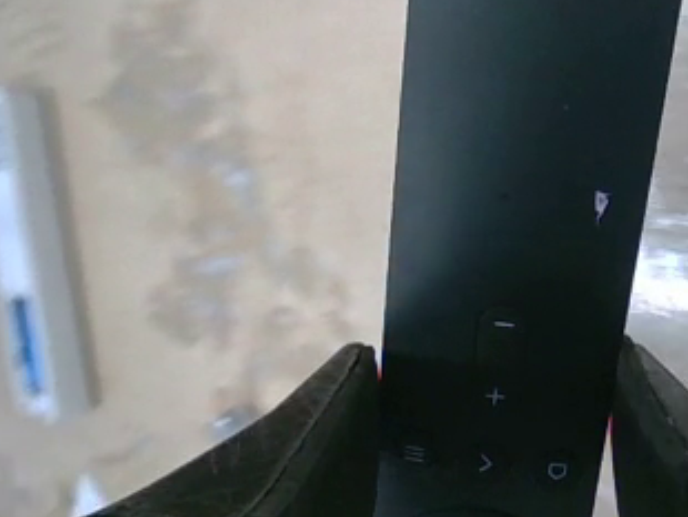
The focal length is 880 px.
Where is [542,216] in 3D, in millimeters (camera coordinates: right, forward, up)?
(29, 127, 6)

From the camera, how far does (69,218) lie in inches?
15.96

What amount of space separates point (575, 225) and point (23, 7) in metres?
0.336

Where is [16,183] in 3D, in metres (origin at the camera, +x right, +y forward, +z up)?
(-0.137, 0.402, 0.032)

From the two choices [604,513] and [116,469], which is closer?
[604,513]

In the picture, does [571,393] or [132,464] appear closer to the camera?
[571,393]

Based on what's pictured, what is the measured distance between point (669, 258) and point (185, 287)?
0.205 metres

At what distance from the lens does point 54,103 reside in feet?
1.294

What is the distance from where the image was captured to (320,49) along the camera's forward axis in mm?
269

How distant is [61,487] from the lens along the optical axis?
1.535 feet

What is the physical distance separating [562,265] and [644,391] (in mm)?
23

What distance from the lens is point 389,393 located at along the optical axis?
0.465ft

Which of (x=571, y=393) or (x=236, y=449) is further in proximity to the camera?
(x=571, y=393)

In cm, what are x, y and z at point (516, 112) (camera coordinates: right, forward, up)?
(2.5, 12.3, 2.1)

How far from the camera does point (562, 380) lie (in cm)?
13.3

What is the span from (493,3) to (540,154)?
0.073 feet

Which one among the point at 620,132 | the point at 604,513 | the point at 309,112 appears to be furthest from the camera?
the point at 309,112

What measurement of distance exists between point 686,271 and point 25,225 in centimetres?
30.1

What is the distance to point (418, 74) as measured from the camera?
125 mm

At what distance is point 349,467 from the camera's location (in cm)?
11.7

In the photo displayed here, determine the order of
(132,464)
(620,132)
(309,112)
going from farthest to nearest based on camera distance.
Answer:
(132,464) > (309,112) > (620,132)

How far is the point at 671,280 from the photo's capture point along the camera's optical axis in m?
0.197

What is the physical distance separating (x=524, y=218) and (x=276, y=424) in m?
0.047
